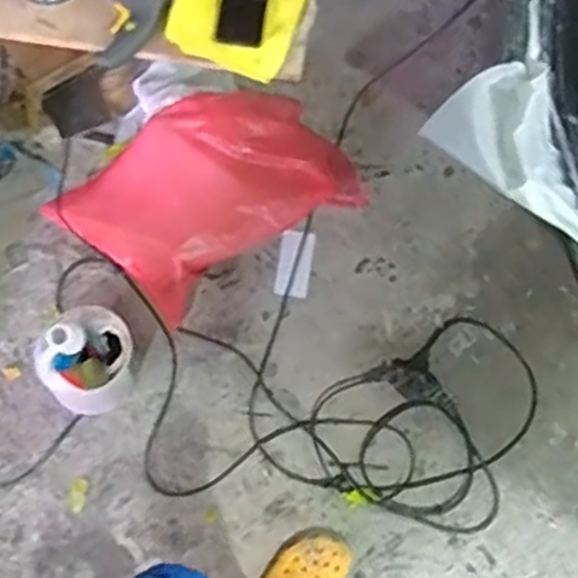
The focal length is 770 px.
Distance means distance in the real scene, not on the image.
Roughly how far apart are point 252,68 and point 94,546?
2.863 feet

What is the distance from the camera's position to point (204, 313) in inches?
60.73

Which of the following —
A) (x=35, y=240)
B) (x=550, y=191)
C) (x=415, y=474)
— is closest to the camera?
(x=550, y=191)

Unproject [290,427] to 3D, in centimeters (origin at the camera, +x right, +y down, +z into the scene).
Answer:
(0.4, 25.8, 146.7)

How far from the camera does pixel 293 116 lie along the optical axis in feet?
5.425

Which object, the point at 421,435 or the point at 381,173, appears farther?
the point at 381,173

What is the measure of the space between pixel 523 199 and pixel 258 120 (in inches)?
28.59

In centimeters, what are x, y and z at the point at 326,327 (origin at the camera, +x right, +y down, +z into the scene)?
(7.5, 7.5, 153.8)

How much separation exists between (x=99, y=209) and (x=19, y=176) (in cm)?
20.8

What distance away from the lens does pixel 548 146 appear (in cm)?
106.6

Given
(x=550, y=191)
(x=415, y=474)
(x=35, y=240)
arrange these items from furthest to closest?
1. (x=35, y=240)
2. (x=415, y=474)
3. (x=550, y=191)

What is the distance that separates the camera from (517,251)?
5.067 feet

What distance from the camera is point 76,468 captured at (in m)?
1.454

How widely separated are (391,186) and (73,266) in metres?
0.677

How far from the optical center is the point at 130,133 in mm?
1688

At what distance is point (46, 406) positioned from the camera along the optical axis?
4.892 ft

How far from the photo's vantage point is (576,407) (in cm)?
146.8

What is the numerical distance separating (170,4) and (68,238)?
21.37 inches

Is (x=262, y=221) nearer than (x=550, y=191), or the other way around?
(x=550, y=191)

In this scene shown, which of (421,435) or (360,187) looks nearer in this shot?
(421,435)

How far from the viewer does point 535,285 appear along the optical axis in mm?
1533

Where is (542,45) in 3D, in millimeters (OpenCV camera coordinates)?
(397, -382, 1171)

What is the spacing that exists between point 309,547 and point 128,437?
391 mm
